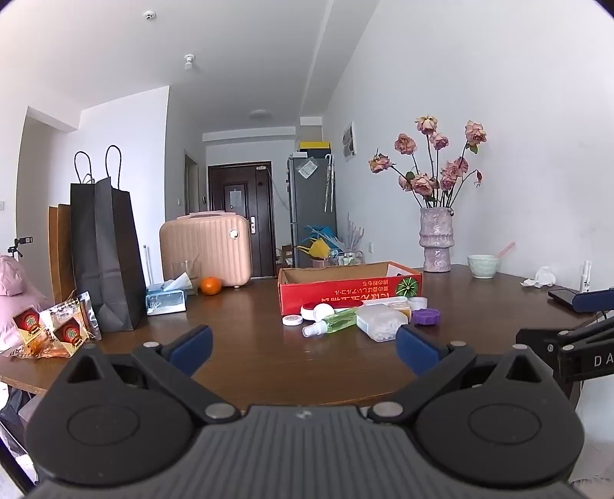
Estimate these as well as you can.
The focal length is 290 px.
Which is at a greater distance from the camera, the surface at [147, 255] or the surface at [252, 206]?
surface at [252, 206]
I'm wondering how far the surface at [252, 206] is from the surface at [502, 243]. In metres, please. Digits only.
4.65
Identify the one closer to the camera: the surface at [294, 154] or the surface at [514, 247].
surface at [514, 247]
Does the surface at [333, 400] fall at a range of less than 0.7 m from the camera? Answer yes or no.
Yes.
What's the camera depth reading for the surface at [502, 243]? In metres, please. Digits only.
0.86
